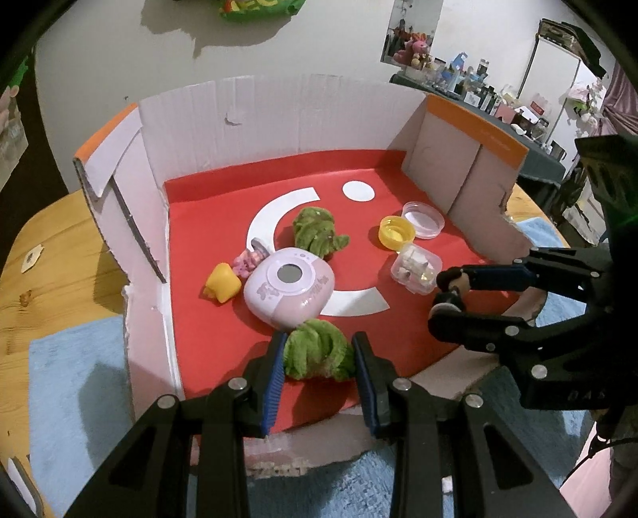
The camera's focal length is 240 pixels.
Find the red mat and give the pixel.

x=223, y=331

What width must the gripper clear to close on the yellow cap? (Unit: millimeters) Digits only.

30

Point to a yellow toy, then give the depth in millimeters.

x=222, y=284, 137 millimetres

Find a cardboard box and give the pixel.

x=303, y=116

